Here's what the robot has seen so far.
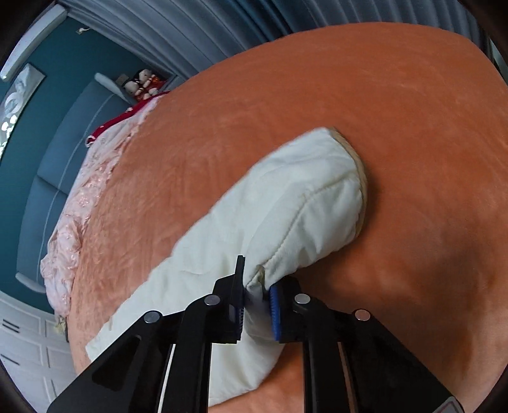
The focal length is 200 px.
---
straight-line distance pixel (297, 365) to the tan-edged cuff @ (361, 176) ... 5.4 inches
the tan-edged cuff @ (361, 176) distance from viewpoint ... 4.5 inches
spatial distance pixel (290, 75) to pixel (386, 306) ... 12.9 inches
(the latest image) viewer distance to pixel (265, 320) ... 3.8 inches
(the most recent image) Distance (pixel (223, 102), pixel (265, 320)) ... 15.1 inches
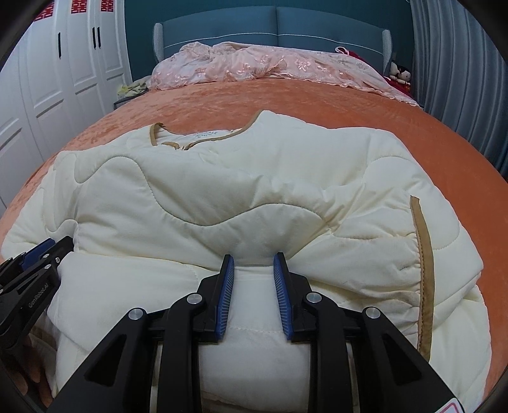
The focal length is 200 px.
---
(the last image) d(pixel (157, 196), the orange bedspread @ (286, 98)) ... 19.1 inches
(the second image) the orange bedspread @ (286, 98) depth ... 18.4 inches
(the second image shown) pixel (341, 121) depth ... 13.4 inches
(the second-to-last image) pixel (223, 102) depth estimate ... 13.6 inches
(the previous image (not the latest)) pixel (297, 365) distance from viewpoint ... 4.2 inches
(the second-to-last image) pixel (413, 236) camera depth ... 3.9 inches
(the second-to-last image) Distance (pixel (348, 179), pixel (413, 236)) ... 2.4 inches
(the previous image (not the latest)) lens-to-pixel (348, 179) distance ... 4.4 inches
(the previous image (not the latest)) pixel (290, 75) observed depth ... 10.1 inches
